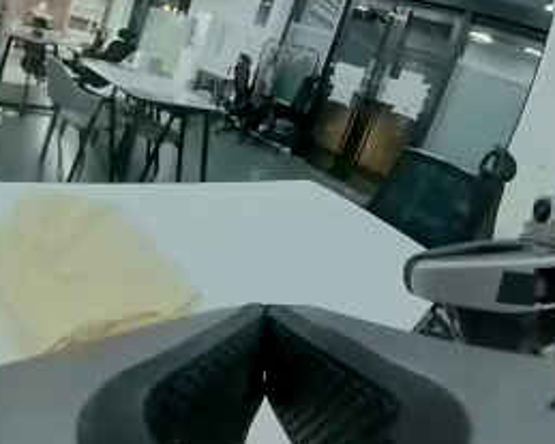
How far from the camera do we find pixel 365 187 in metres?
4.189

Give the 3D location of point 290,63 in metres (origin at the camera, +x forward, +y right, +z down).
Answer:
(4.218, 0.201, -2.236)

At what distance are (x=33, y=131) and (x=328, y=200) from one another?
2.682m

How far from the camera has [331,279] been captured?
2.152ft

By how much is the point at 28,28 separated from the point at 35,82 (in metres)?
1.718

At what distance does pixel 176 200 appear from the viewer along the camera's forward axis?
0.724 m

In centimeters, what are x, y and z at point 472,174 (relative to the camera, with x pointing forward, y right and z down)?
(132.5, 86.9, -17.8)

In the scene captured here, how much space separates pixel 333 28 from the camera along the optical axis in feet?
13.063

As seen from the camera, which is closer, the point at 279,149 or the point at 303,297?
the point at 303,297

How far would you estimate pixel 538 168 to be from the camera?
271.3 centimetres

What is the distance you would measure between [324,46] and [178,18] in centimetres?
291.8

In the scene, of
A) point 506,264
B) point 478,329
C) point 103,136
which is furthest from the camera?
point 103,136

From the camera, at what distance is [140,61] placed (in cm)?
578.9

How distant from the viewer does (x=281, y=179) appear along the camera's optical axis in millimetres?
3689

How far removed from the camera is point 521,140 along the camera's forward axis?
2761 mm

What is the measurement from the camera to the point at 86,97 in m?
1.592

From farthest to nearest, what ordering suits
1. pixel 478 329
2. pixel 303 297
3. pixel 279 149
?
pixel 279 149 → pixel 303 297 → pixel 478 329

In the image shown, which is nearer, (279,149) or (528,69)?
(528,69)

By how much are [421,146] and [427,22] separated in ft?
5.103

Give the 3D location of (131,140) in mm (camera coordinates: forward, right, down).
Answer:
(1705, -836, -443)

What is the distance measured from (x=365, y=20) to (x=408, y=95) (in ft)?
4.027

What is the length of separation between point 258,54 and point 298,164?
1864 mm

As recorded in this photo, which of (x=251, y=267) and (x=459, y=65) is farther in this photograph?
(x=459, y=65)
